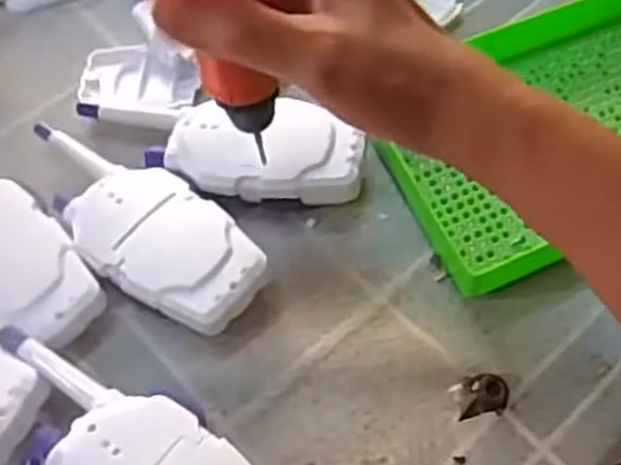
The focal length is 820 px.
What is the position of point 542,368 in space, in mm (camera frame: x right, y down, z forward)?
(121, 71, 414)

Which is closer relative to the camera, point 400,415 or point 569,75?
point 400,415

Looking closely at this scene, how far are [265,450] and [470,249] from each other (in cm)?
15.1

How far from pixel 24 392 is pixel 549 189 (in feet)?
0.843

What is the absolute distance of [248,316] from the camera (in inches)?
17.12

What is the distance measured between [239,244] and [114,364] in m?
0.088

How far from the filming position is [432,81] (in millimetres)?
288

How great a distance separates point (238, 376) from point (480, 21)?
280 mm

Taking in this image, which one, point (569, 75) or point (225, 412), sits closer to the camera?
point (225, 412)

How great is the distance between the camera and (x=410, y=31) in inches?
11.43

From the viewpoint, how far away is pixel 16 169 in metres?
0.494

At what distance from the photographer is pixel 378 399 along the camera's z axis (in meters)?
0.413

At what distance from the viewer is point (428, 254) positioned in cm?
45.5

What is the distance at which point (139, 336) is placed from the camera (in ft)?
1.442

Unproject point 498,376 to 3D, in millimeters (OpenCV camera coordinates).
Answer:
(97, 74, 411)

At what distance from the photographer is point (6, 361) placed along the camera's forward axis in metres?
0.404

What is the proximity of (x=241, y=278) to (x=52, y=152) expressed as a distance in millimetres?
150

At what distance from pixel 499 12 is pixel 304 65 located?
0.976ft

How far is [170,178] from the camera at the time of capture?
45.6 centimetres

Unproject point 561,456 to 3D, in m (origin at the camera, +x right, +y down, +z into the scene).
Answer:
(0.124, 0.111, 0.392)

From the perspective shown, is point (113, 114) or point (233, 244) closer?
point (233, 244)
